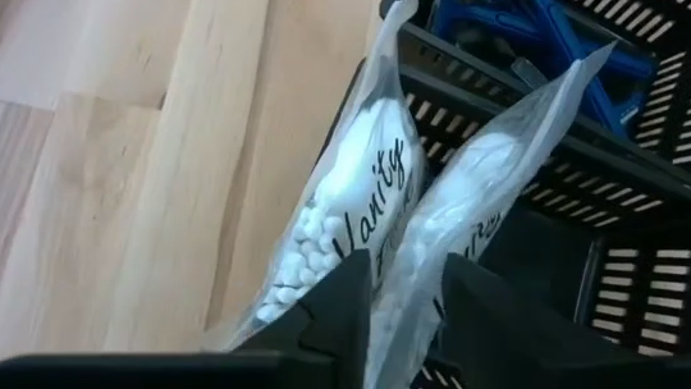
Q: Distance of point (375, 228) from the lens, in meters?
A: The camera is 0.112 meters from point (375, 228).
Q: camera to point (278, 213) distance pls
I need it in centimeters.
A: 18.9 centimeters from the camera.
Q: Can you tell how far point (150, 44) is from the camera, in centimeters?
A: About 19.8 centimeters from the camera.
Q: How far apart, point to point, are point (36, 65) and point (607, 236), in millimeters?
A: That's roughly 276 millimeters.
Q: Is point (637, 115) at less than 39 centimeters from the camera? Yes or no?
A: Yes.
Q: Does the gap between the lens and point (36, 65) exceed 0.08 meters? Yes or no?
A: Yes.
